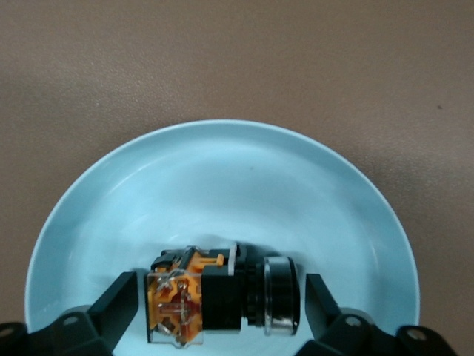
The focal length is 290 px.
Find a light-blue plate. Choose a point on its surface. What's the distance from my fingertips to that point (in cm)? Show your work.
Where the fingertips would meet: pixel (221, 289), depth ≈ 16.4 cm
Light-blue plate: pixel (211, 183), depth ≈ 14.2 cm
Forward = object depth - fingertip depth = 14.2 - 16.4 = -2.2 cm
Right of the fingertips ≈ -0.3 cm
Down from the fingertips ≈ -6.1 cm
Distance = √(forward² + right² + down²) = √((-2.2)² + (-0.3)² + (-6.1)²) = 6.5 cm
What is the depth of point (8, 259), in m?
0.149
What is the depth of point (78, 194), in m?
0.130
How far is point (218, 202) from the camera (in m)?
0.143
